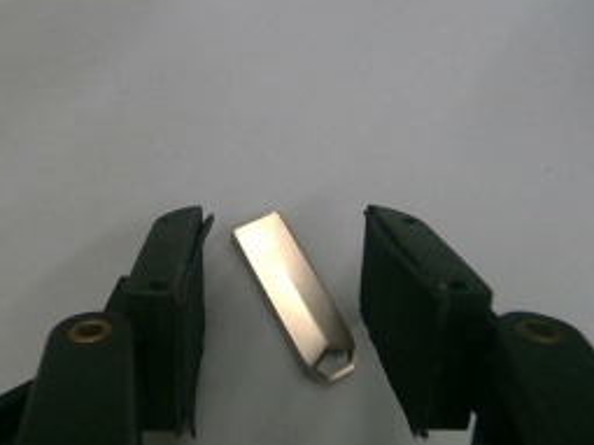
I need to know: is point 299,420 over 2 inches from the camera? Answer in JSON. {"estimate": true}
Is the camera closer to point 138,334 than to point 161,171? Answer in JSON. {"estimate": true}
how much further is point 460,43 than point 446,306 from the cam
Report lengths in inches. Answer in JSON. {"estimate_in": 3}
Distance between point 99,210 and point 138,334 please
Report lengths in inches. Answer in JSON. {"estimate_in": 2}
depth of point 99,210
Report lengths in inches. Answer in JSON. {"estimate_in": 4}
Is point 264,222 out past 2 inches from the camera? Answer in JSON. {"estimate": true}
